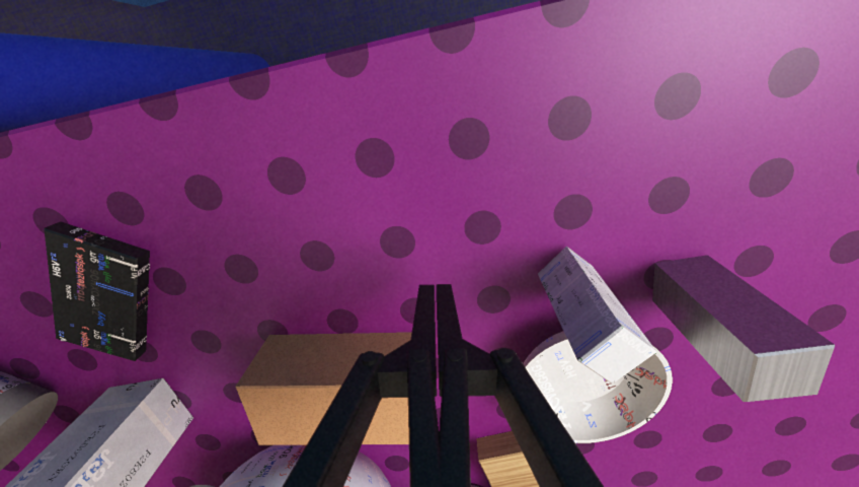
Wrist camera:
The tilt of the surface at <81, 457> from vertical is 0°.
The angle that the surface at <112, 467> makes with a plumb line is 0°.
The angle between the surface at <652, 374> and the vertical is 30°.
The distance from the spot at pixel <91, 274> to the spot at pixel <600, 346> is 247 mm.
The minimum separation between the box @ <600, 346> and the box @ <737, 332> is 31 mm.
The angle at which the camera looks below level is 64°.
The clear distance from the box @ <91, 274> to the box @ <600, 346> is 207 mm.
